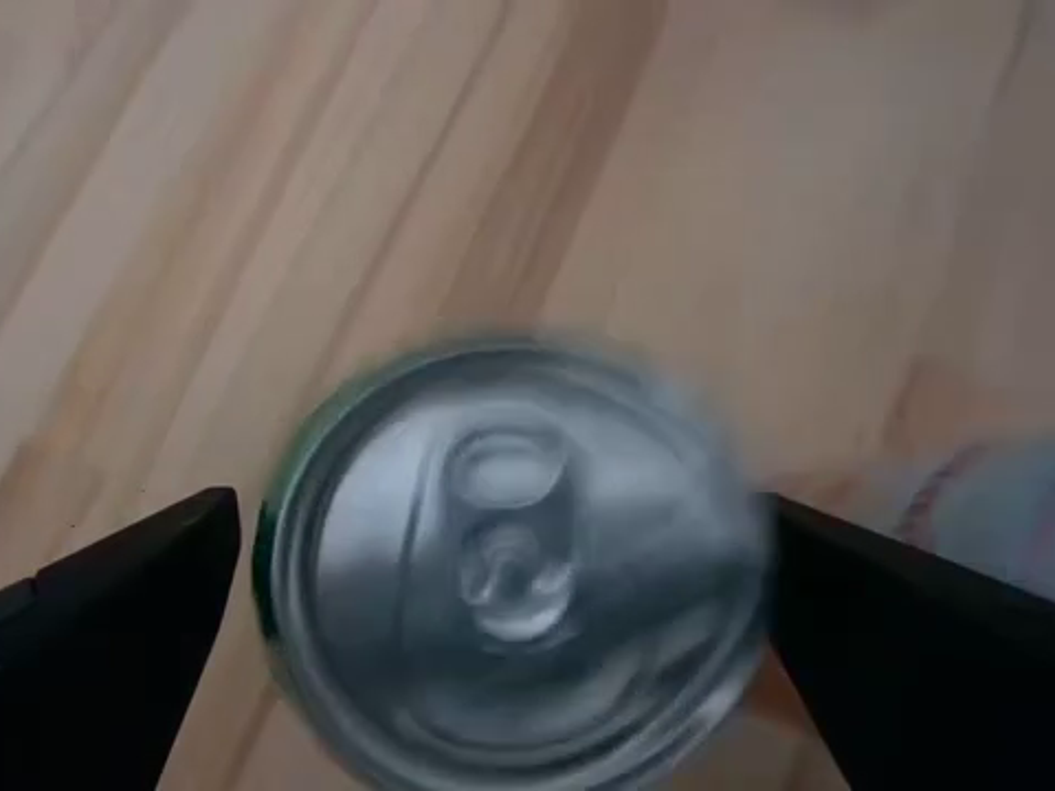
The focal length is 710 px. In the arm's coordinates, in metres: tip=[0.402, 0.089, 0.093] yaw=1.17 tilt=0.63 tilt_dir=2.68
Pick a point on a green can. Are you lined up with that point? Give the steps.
Green can: at (515, 550)
Where the gripper would land if lowered vertically: (497, 526)
Offset right in the image: about -0.002 m
Offset up in the image: about -0.005 m
Image right, in the arm's axes = (cos(yaw), sin(yaw)) = (cos(1.17), sin(1.17)) = (0.390, 0.921)
Image up, in the arm's axes = (-sin(yaw), cos(yaw)) = (-0.921, 0.390)
Move = offset right * image right + offset up * image up = -0.002 * (0.390, 0.921) + (-0.005) * (-0.921, 0.390) = (0.004, -0.004) m
Goal = tip + move = (0.402, 0.089) + (0.004, -0.004) = (0.406, 0.085) m
Distance to move = sqrt(0.004^2 + (-0.004)^2) = 0.006 m
Lined up (within 0.02 m)? 0.006 < 0.02, so yes
